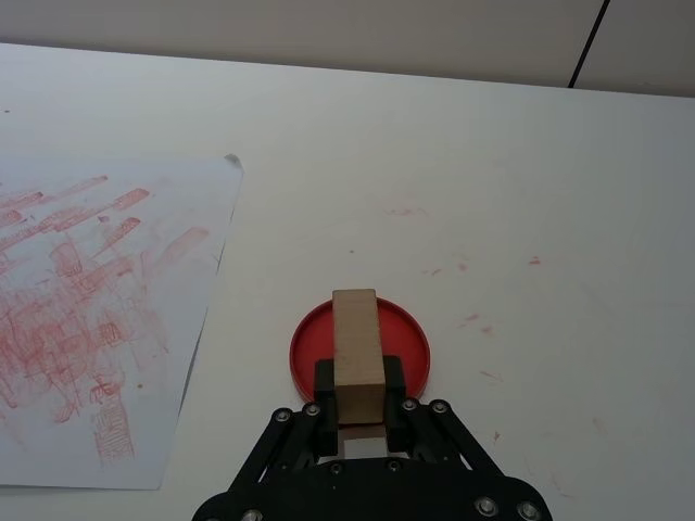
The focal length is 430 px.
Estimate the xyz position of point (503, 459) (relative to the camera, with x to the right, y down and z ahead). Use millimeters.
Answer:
(68, 86, 184)

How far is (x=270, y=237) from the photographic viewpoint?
0.266 metres

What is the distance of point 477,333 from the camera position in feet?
0.737

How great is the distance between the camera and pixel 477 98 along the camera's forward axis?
0.358m

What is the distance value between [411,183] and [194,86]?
21.0cm

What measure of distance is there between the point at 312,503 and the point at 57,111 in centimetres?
36.9

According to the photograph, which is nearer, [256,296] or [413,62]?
[256,296]

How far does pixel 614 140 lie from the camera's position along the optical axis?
0.328m

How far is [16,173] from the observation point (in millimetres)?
293

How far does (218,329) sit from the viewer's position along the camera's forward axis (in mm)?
224

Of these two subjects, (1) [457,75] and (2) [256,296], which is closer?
(2) [256,296]

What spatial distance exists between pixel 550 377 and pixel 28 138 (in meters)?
0.383

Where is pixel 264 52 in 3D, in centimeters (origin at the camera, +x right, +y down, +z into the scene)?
(-7.6, -19.2, 39.3)

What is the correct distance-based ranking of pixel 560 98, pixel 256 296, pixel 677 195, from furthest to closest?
pixel 560 98
pixel 677 195
pixel 256 296

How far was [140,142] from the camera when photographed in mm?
316

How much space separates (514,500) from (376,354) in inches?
2.84

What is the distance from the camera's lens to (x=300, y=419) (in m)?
0.145
